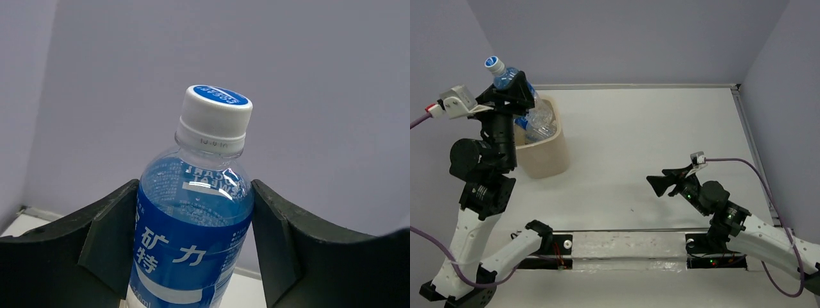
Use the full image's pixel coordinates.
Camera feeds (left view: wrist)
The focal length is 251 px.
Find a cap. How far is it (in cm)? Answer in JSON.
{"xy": [214, 106], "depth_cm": 10.5}
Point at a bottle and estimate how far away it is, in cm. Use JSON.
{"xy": [192, 225], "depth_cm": 10.6}
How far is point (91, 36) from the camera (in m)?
0.416
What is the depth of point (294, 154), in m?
0.513
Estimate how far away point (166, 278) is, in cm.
11.7
